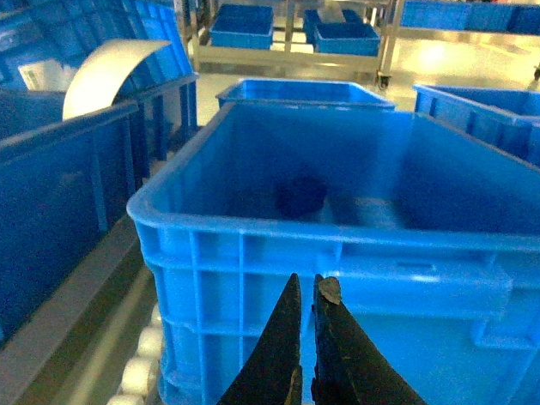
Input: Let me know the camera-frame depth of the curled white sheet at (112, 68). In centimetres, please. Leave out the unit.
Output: 50.6
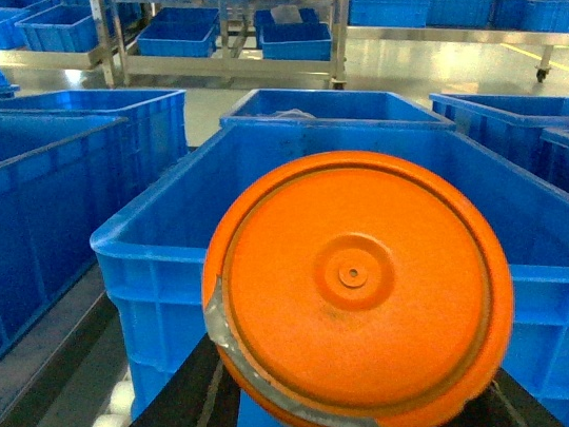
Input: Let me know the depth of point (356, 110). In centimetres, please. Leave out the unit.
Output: 102.4
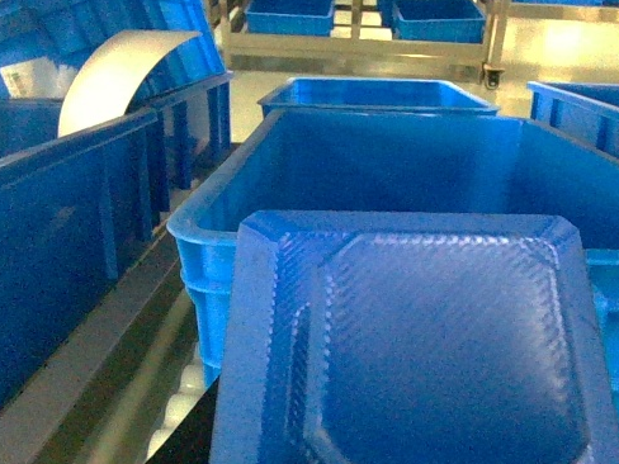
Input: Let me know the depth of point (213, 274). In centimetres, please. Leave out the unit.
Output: 25.5
